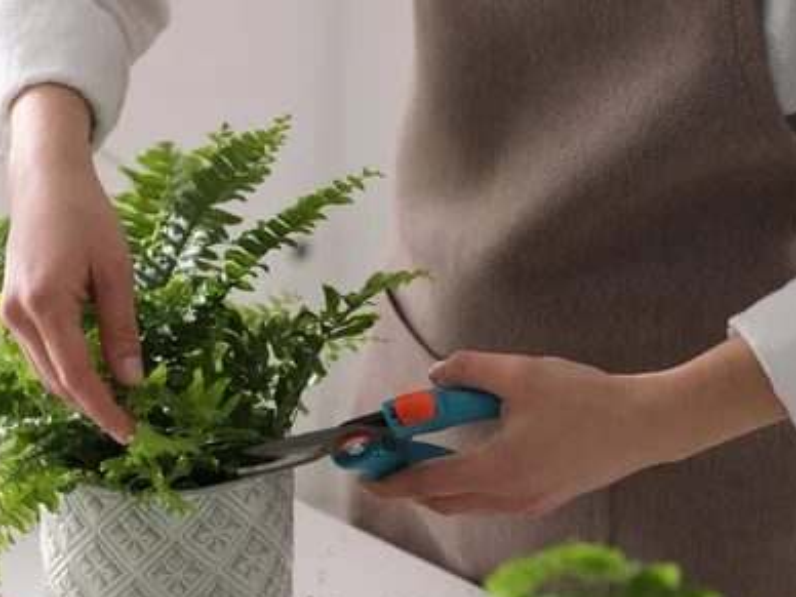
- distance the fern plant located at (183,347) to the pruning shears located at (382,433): 0.12 m
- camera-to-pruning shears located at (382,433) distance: 1.35 m
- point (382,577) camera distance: 1.55 m
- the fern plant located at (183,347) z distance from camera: 1.34 m
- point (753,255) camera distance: 1.48 m
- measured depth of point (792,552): 1.54 m
